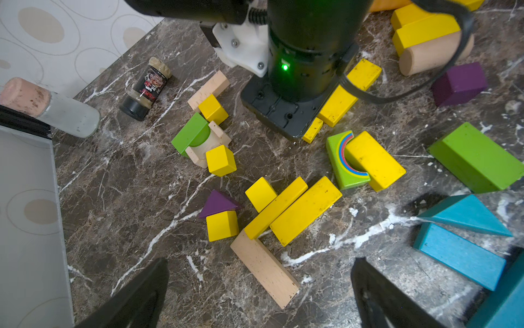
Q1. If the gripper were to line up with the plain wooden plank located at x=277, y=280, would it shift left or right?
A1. Right

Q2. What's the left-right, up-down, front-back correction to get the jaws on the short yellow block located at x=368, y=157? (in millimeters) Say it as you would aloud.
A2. Right by one hundred nineteen millimetres; up by two millimetres; forward by one hundred nineteen millimetres

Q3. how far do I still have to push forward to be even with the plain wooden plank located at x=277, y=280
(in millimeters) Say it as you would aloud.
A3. Sixty-eight millimetres

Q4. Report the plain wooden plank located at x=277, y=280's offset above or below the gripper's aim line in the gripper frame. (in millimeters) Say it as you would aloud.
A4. Down by one hundred nineteen millimetres

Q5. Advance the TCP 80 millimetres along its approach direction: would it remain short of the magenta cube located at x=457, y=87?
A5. Yes

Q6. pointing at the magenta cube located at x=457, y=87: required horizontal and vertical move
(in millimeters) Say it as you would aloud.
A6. Right by two hundred seven millimetres; up by sixty-seven millimetres

